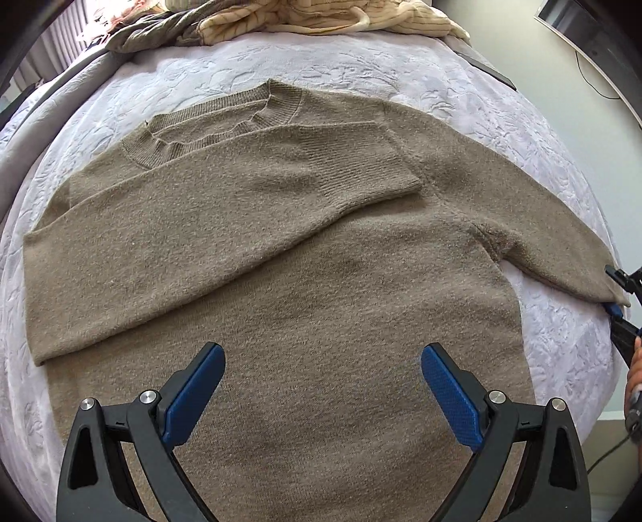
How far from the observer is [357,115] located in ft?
0.639

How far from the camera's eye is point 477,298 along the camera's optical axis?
14.9 centimetres

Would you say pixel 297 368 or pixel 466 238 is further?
pixel 466 238

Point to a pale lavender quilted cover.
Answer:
[401,64]

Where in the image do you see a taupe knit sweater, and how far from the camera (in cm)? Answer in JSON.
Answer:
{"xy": [321, 281], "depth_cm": 14.7}

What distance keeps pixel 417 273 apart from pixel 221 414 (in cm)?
14.7

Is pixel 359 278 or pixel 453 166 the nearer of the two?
pixel 359 278

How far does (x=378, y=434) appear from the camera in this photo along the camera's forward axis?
0.380 feet

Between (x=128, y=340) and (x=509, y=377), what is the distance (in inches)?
10.58

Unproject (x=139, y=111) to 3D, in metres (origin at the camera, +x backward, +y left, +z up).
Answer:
(-0.180, 0.214, 0.188)

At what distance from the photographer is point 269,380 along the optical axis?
0.125 metres

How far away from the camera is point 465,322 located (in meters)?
0.143

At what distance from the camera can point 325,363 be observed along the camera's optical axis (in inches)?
5.13

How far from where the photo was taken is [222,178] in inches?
6.30

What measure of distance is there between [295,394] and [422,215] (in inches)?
5.76

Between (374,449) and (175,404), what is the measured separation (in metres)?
0.108

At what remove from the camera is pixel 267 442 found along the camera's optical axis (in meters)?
0.112

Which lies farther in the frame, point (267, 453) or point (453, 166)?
point (453, 166)

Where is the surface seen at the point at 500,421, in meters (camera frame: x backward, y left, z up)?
(-0.050, -0.054, -0.045)
